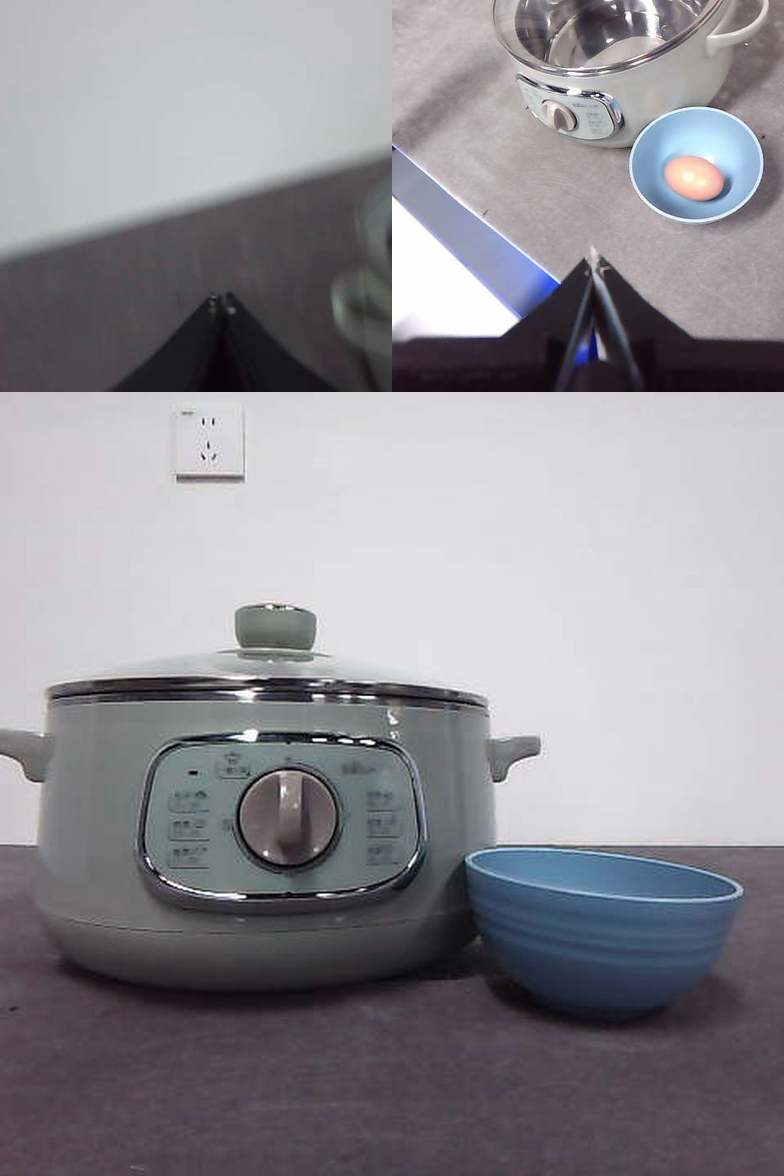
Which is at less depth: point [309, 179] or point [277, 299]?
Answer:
Point [277, 299]
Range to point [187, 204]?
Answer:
~0.849 meters
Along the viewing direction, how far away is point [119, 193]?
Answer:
~0.838 meters
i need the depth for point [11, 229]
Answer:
~0.845 meters
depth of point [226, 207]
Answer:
~0.850 meters
